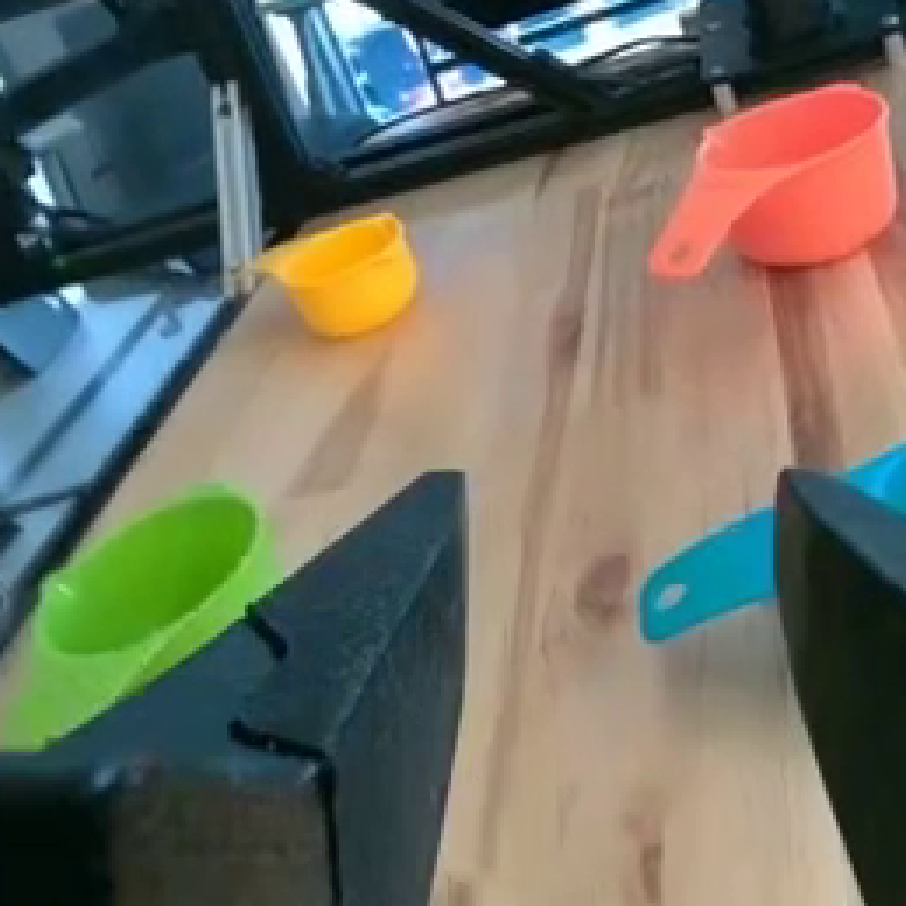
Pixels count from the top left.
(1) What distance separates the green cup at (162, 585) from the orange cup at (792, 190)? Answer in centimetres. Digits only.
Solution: 29.3
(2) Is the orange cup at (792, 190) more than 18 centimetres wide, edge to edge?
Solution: No
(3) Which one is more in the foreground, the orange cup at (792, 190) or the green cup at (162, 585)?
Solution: green cup
